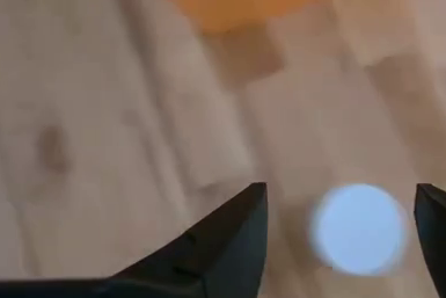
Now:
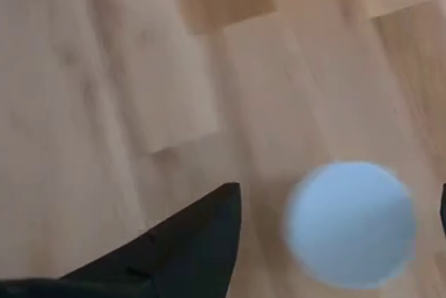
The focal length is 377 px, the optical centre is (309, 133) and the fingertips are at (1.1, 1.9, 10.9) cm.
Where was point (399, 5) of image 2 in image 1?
[386, 54]
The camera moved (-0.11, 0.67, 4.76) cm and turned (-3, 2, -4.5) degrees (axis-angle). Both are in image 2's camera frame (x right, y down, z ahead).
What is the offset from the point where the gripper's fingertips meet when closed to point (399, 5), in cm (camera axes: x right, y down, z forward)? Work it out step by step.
In image 1: (386, 54)
Lens distortion: small
Corrected for the turn = (386, 54) rotated by (3, -2, 4.5) degrees = (380, 40)
Parallax in y = 40 - 5 = 35 px
Pixels from centre = 40 - 133 = -93 px
Depth = (focal length × move down - pixels from centre × move ahead) / parallax = (377 × 0.67 - (-93) × 4.76) / 35 = (252.59 - (-442.68)) / 35 = 695.27 / 35 = 19.9 cm
Right of the camera = (x - centre x) × depth / focal length = (399 - 309) × 19.9 / 377 = 4.8 cm
Down from the camera = (y - centre y) × depth / focal length = (5 - 133) × 19.9 / 377 = -6.8 cm
Offset = (right, down, depth) - fingertips = (4.8, -6.8, 19.9) - (1.1, 1.9, 10.9) = (3.7, -8.7, 9.0) cm
Between the fingers? no
